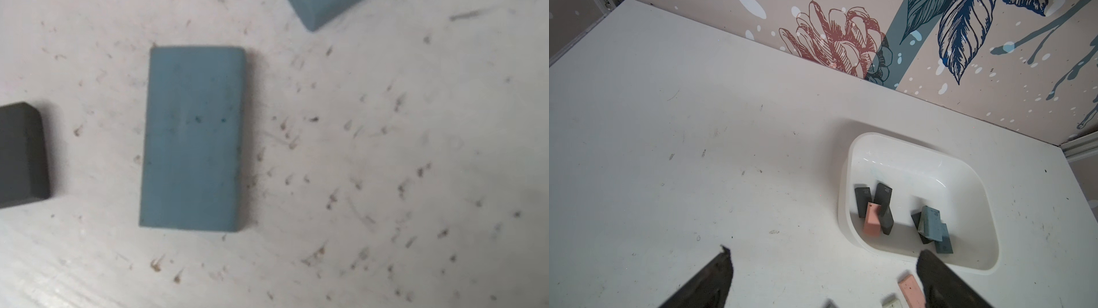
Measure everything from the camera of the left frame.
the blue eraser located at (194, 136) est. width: 2.5 centimetres
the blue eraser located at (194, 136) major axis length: 4.4 centimetres
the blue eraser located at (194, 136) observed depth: 9.8 centimetres
